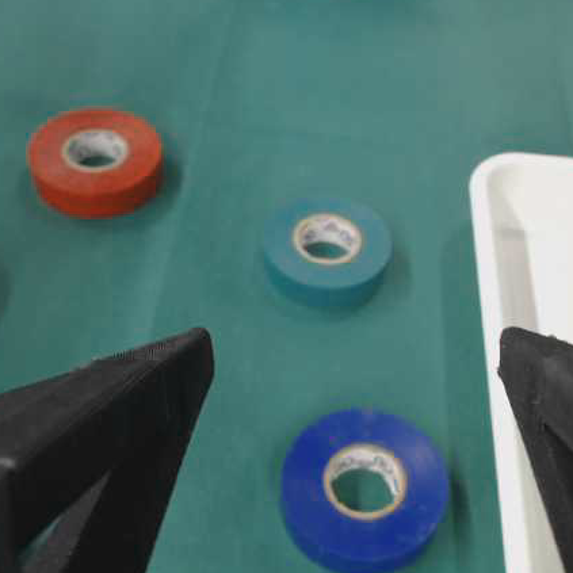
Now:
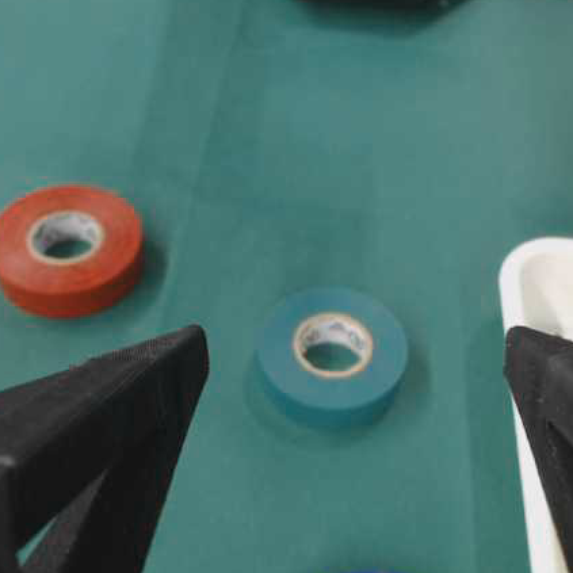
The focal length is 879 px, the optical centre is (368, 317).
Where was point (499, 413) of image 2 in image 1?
[468, 299]
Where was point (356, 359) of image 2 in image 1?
[347, 251]
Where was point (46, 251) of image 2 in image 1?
[79, 160]
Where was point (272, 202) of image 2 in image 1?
[274, 128]
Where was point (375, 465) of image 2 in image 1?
[363, 336]
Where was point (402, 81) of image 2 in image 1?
[388, 31]
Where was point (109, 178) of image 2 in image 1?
[130, 105]
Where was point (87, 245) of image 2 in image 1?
[114, 157]
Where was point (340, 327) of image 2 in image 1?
[334, 226]
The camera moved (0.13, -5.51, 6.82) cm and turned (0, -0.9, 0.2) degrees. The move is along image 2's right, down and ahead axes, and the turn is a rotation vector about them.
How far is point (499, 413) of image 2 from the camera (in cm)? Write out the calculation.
In image 1: (468, 299)
Lens distortion: small
With the camera's turn undone = (468, 299) rotated by (0, 0.9, -0.2) degrees = (482, 299)
Parallax in y = 299 - 413 = -114 px
Pixels from centre = 299 - 317 = -18 px
Depth = (focal length * move down - pixels from centre * move ahead) / parallax = (879 * (-5.51) - (-18) * 6.82) / (-114) = (-4843.29 - (-122.76)) / (-114) = -4720.53 / (-114) = 41.4 cm
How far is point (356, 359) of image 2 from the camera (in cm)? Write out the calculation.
In image 1: (347, 251)
Lens distortion: small
With the camera's turn undone = (347, 251) rotated by (0, 0.9, -0.2) degrees = (361, 251)
Parallax in y = 251 - 359 = -108 px
Pixels from centre = 251 - 317 = -66 px
Depth = (focal length * move down - pixels from centre * move ahead) / parallax = (879 * (-5.51) - (-66) * 6.82) / (-108) = (-4843.29 - (-450.12)) / (-108) = -4393.17 / (-108) = 40.7 cm
